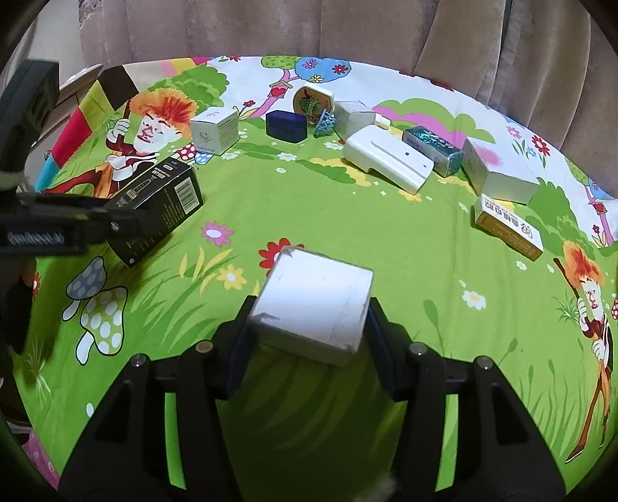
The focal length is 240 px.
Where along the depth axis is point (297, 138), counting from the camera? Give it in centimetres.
24.6 centimetres
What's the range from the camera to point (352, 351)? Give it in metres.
0.082 metres
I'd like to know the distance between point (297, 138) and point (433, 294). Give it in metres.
0.207 metres
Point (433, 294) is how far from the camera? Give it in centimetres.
13.0 centimetres
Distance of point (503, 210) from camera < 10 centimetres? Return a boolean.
false
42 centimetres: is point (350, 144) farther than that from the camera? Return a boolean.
false
